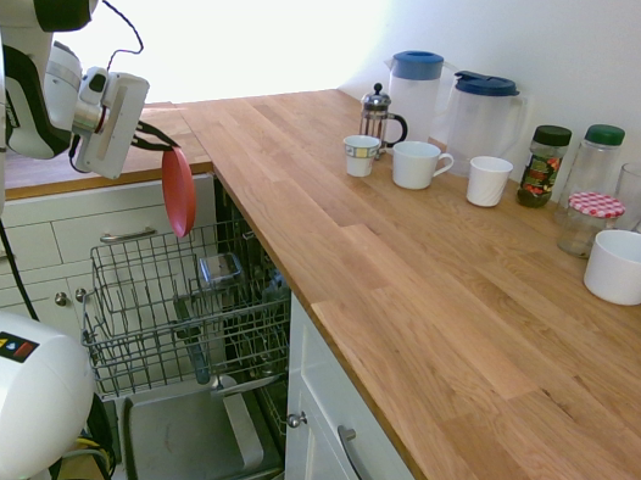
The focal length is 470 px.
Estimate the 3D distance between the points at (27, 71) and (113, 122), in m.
0.321
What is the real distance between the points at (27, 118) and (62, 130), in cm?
7.3
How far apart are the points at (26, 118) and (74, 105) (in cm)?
11.2
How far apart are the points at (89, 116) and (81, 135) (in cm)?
4.5
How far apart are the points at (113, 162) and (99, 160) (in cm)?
2.7
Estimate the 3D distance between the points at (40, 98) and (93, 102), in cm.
21.9
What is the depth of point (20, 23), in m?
0.515
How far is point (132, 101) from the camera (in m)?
0.880
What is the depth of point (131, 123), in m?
0.894
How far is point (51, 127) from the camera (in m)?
0.680
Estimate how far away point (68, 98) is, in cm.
71.9
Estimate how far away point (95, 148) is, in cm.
87.8
